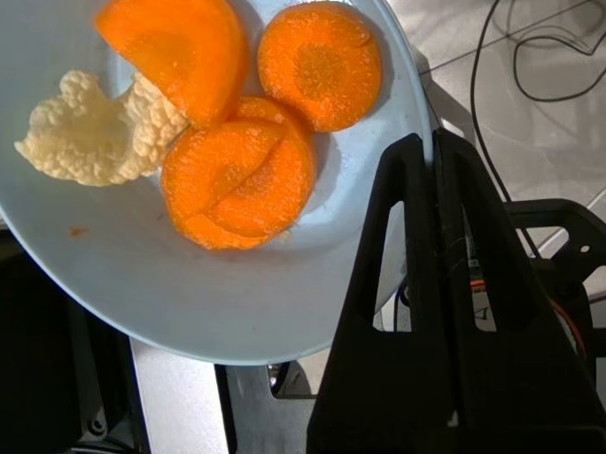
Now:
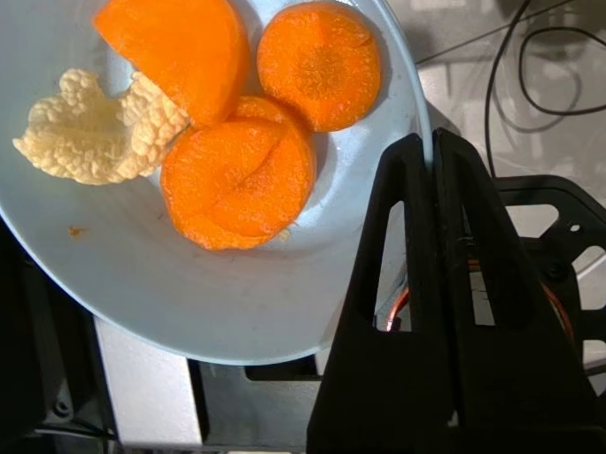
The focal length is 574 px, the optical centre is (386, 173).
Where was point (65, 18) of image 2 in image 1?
moved
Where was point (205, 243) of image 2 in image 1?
moved
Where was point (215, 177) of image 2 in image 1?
moved
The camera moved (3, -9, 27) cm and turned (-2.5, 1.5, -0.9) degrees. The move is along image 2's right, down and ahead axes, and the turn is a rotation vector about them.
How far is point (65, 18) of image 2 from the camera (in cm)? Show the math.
Same point in image 1: it moved, so can't triangulate
Depth ~ 14.7 cm
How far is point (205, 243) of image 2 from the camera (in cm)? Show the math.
Same point in image 1: it moved, so can't triangulate
Depth ~ 16.4 cm
